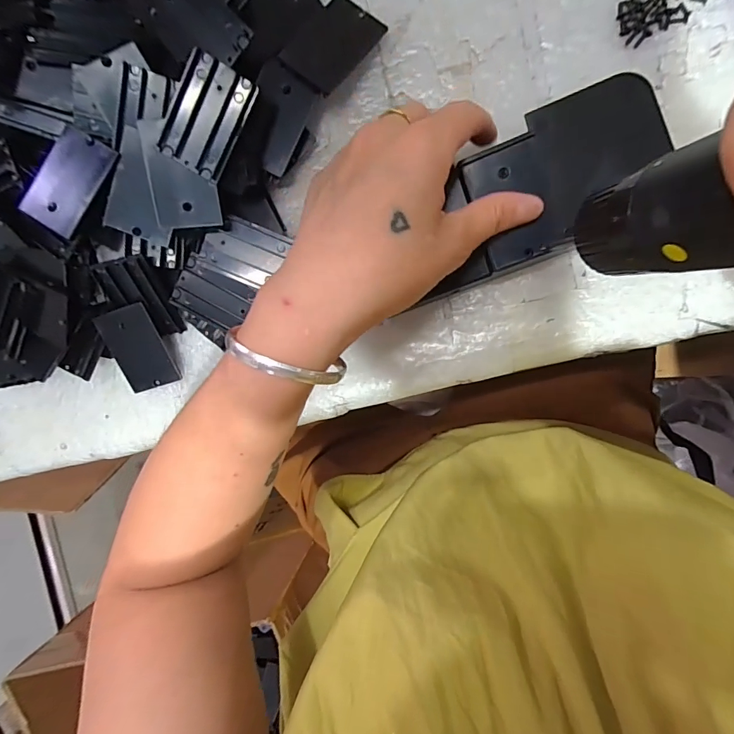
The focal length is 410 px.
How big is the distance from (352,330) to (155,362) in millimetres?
171

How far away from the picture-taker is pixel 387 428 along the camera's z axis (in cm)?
50.0

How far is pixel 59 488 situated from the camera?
0.742 metres

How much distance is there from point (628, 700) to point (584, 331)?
17.2 cm

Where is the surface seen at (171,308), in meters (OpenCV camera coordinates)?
(-0.125, -0.037, 0.265)

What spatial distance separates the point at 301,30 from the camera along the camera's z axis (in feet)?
0.769

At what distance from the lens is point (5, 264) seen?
9.89 inches

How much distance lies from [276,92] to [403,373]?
0.177 metres

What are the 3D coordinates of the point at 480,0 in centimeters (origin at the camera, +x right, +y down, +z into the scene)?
(6.3, -20.4, 22.9)

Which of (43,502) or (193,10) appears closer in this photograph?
(193,10)

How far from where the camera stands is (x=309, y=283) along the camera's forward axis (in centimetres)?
16.5

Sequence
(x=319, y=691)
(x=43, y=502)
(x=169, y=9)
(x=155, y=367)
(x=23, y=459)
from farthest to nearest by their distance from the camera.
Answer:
(x=43, y=502) → (x=23, y=459) → (x=155, y=367) → (x=169, y=9) → (x=319, y=691)

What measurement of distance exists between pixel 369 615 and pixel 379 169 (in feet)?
0.628

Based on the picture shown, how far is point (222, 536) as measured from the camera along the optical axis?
216mm

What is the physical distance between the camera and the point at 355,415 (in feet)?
1.736

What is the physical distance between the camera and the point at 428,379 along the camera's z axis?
0.257m

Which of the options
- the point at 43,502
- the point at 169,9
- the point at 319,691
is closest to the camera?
the point at 319,691

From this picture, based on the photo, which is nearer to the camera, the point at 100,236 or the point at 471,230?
the point at 471,230

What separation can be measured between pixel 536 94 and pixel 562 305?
12.0 cm

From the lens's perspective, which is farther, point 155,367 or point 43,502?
point 43,502

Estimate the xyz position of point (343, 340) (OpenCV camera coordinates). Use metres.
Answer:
(-0.010, -0.011, 0.170)

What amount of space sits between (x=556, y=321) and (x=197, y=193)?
0.715ft

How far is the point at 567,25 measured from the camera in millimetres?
224
